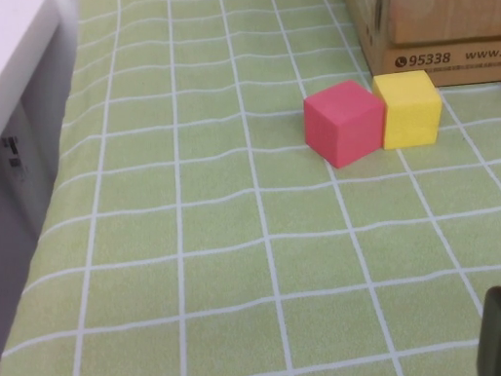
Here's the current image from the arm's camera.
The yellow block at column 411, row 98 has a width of 3.7 centimetres.
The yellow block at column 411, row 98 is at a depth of 37.7 centimetres.
